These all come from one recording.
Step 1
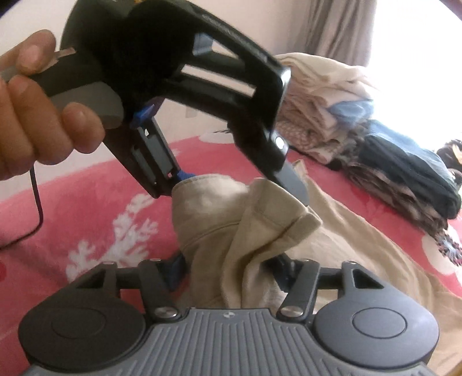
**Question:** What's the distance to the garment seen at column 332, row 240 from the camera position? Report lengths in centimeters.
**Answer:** 18.1 centimetres from the camera.

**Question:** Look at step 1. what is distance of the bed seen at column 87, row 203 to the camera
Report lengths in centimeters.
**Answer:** It's 21.1 centimetres away.

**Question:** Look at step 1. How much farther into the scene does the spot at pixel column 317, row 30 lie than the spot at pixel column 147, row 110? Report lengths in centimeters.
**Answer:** Depth difference is 111.3 centimetres.

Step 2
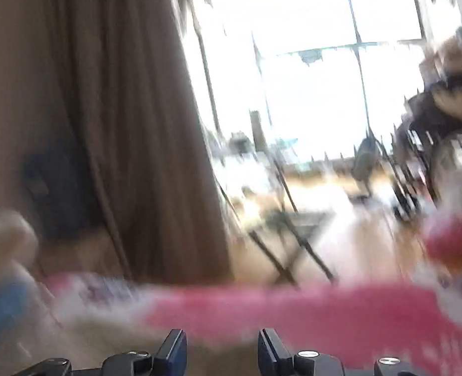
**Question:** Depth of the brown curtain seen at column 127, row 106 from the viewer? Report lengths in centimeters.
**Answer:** About 142.1 centimetres from the camera.

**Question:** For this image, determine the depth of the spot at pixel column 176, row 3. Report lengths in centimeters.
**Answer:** Maybe 127.9 centimetres.

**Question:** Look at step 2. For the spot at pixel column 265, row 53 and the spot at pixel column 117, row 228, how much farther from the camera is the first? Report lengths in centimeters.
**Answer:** 135.8 centimetres.

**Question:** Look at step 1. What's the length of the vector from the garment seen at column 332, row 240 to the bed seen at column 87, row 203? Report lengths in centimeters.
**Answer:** I'd say 26.5 centimetres.

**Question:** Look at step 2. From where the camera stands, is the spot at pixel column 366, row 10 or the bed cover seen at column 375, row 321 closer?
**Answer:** Pretty sure it's the bed cover seen at column 375, row 321.

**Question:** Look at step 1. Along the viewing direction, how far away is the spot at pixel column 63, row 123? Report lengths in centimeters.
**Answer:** It's roughly 6.3 centimetres from the lens.

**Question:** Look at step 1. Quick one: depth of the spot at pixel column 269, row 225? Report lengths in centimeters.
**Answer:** Roughly 9.6 centimetres.

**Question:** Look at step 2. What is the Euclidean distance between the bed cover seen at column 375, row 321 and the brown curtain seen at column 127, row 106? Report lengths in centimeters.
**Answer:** They're about 127.7 centimetres apart.

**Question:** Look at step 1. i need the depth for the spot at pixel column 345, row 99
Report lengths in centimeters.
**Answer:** Roughly 34.1 centimetres from the viewpoint.

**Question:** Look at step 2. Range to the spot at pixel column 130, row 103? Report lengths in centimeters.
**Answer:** The camera is 141.3 centimetres from the spot at pixel column 130, row 103.

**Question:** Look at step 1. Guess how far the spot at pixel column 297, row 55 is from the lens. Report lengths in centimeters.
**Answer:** 32.9 centimetres, roughly.

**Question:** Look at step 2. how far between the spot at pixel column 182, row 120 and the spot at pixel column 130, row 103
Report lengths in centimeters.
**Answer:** That's roughly 23.1 centimetres.

